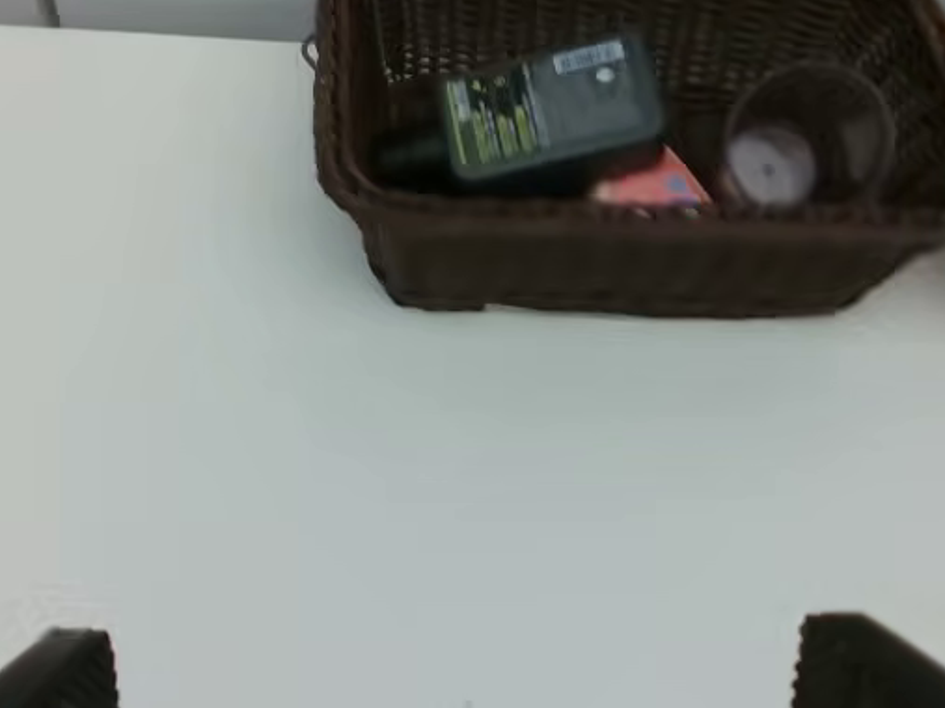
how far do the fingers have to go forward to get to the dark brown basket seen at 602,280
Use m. 0.391 meters.
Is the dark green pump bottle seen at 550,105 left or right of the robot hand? Right.
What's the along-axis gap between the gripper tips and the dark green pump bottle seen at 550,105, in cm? 43.6 centimeters.
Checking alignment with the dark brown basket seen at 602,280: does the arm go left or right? Right.
